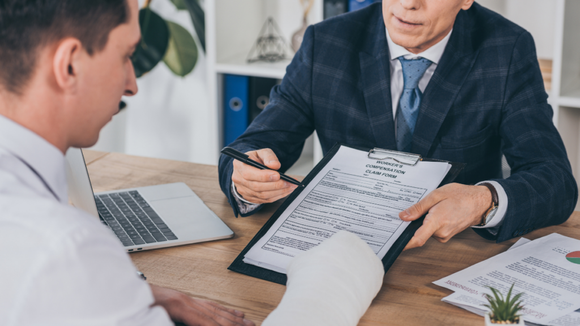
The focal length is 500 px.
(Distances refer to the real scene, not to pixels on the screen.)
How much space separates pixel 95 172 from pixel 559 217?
1142 mm

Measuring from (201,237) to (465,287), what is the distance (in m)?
0.49

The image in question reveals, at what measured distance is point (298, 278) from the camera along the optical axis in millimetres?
673

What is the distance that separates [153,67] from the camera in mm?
2580

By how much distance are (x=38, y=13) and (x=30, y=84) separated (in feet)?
0.25

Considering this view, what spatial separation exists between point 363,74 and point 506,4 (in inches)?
44.3

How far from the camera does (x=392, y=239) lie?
33.0 inches

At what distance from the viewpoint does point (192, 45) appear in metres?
2.66

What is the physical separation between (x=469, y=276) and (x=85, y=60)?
2.18ft

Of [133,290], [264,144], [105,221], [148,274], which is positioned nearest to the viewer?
[133,290]

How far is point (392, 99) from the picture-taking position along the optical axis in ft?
4.51

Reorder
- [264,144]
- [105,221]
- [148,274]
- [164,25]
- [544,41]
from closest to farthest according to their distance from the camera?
[148,274], [105,221], [264,144], [544,41], [164,25]

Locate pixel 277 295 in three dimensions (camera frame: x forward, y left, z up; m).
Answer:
(0.79, 0.02, -0.21)

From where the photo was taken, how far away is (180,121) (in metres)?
3.03

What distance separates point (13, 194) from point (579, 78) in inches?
79.8

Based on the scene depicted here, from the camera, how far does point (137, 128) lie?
3109mm

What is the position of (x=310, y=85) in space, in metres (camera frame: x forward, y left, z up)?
(1.43, -0.06, 0.22)

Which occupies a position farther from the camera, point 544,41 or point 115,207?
point 544,41

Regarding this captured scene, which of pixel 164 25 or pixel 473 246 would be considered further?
pixel 164 25

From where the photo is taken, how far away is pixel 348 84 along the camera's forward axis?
4.58 feet

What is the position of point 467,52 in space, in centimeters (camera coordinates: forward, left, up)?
(133, -48, 30)

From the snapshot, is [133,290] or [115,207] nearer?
[133,290]

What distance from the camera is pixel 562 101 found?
5.80 feet
